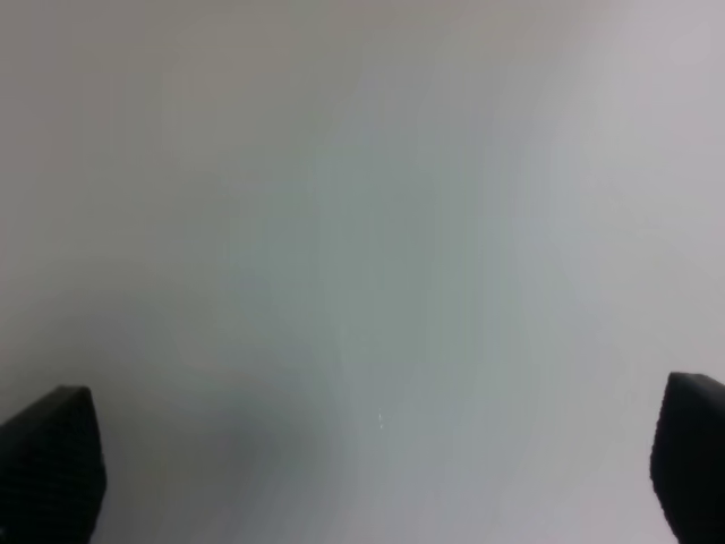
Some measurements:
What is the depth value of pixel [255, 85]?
35.4 centimeters
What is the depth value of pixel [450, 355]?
31.4 centimeters
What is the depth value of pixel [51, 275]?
32.5 centimeters
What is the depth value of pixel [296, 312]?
32.2 centimeters
